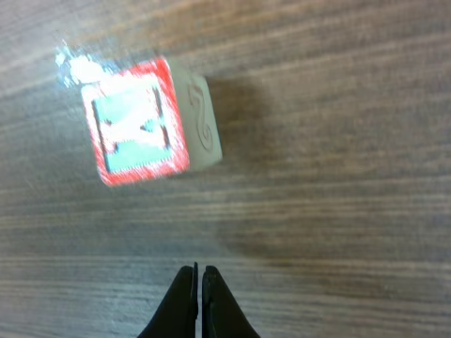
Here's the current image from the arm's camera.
The camera sees the cube at a depth of 0.08 meters.
The real width of the cube is roughly 0.04 meters.
